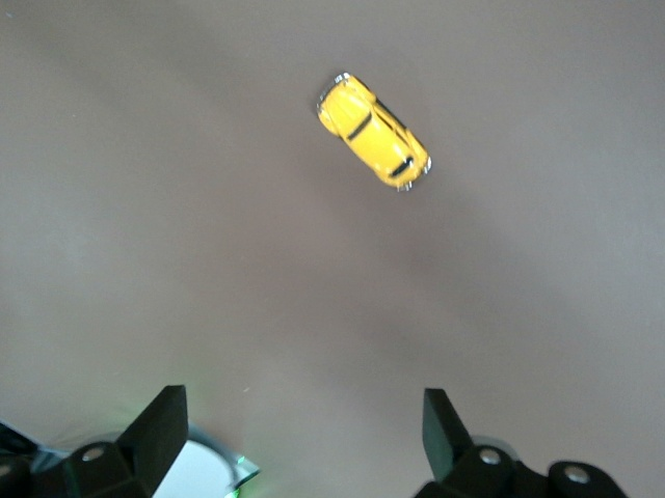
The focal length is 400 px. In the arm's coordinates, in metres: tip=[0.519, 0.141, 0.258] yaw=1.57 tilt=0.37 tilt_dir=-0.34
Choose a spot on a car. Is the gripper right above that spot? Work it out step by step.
Car: pixel (349, 109)
Going straight down, the gripper lands at: (353, 194)
Error right in the picture ≈ -0.002 m
Error up in the picture ≈ 0.083 m
Picture right, in the arm's axes = (cos(yaw), sin(yaw)) = (cos(1.57), sin(1.57)) = (0.001, 1.000)
Picture up, in the arm's axes = (-sin(yaw), cos(yaw)) = (-1.000, 0.001)
Move = error right × picture right + error up × picture up = -0.002 × (0.001, 1.000) + 0.083 × (-1.000, 0.001) = (-0.083, -0.002) m
Target = tip + move = (0.519, 0.141) + (-0.083, -0.002) = (0.436, 0.139) m
Length of the move = √((-0.083)² + (-0.002)²) = 0.083 m
Lined up (within 0.02 m)? 0.083 ≥ 0.02, so no
